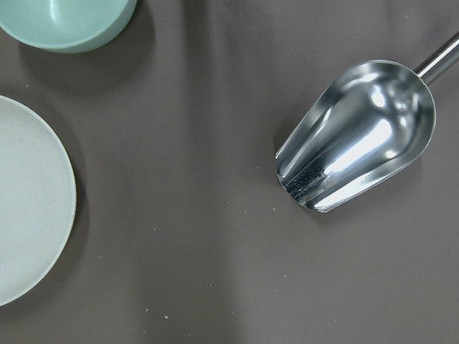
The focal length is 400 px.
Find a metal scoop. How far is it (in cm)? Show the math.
Location: (369, 125)
Opposite edges: (366, 62), (431, 131)
Apparent span = sqrt((431 - 366)**2 + (131 - 62)**2) = 95 px
Real span ~ 8.3 cm
Depth = focal length * real span / apparent span = 400 * 8.3 / 95 = 34.9 cm
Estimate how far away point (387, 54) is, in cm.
38.1
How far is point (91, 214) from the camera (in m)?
0.380
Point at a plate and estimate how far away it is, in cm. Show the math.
Location: (32, 188)
Opposite edges: (31, 111), (31, 288)
Apparent span = 288 - 111 = 177 px
Real span ~ 16.0 cm
Depth = focal length * real span / apparent span = 400 * 16.0 / 177 = 36.2 cm
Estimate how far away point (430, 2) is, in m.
0.383
